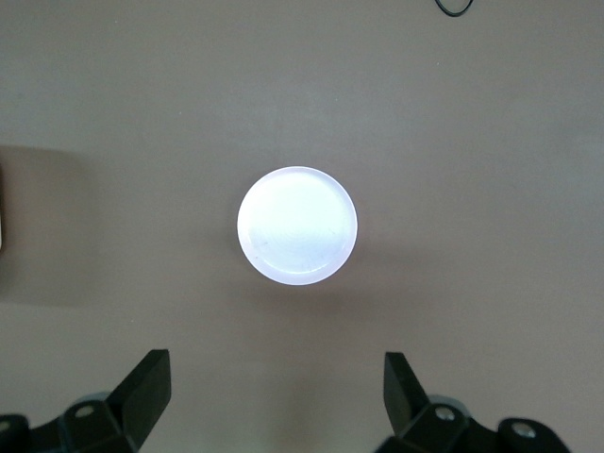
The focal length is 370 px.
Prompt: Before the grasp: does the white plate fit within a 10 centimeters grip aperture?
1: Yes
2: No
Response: 2

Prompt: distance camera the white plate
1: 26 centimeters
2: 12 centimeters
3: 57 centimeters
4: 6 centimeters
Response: 3

